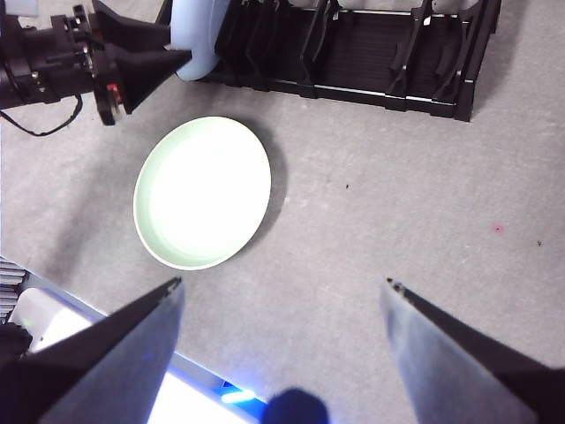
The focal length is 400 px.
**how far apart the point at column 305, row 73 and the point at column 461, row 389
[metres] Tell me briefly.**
Somewhere around 0.450 m.

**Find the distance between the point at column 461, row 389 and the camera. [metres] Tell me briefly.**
Maybe 0.086 m.

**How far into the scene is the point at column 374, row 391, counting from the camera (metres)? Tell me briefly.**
Estimated at 0.398 m.

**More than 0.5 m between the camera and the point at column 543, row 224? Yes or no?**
no

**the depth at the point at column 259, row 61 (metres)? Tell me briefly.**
Its depth is about 0.492 m.

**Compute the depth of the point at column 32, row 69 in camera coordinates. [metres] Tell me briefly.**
It's about 0.352 m away.

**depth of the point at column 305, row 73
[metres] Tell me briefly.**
About 0.486 m.

